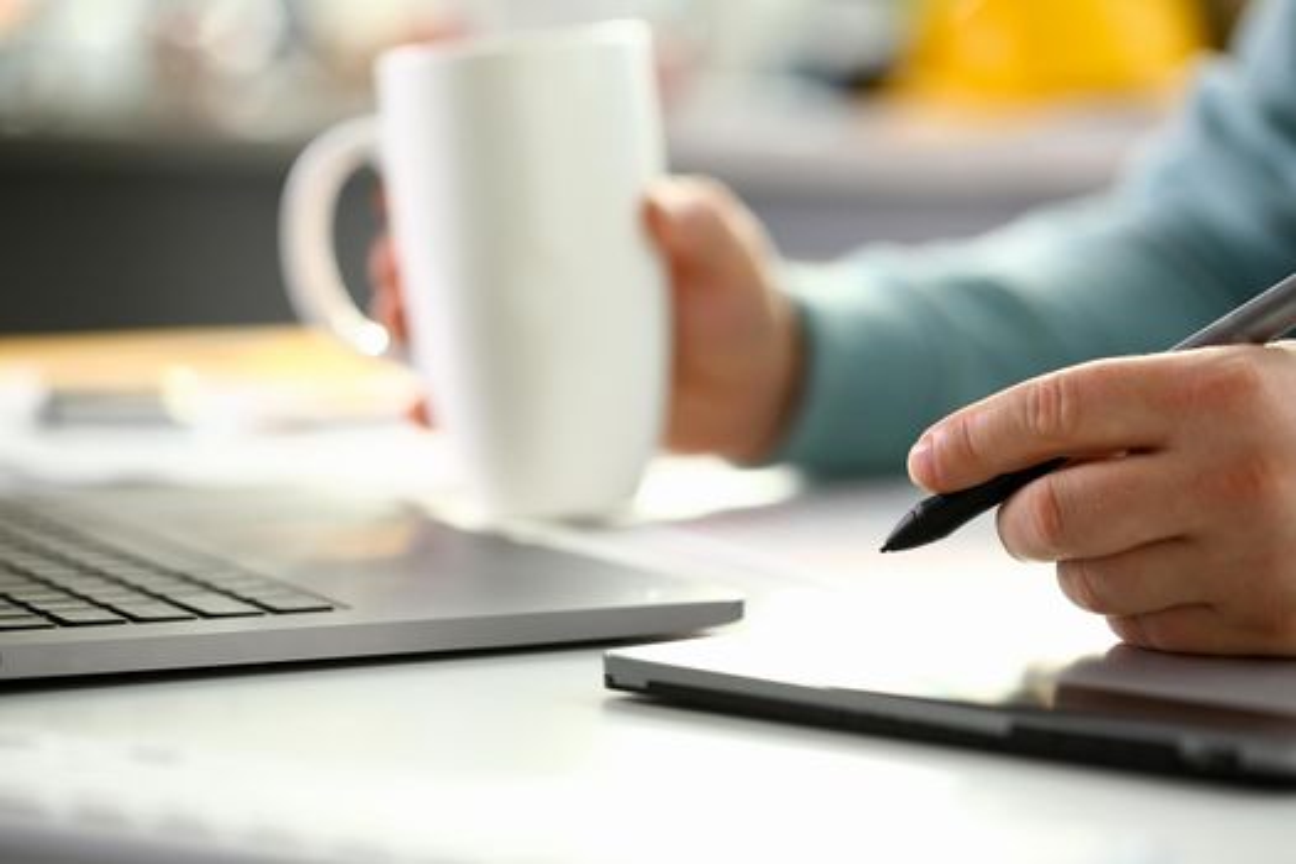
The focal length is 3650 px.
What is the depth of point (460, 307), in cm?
103.7
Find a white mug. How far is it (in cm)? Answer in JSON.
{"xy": [509, 255], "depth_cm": 102.6}
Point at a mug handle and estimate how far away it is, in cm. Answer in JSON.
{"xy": [317, 235], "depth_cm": 118.2}
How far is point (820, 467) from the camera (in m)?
1.196
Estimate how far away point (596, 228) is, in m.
1.032
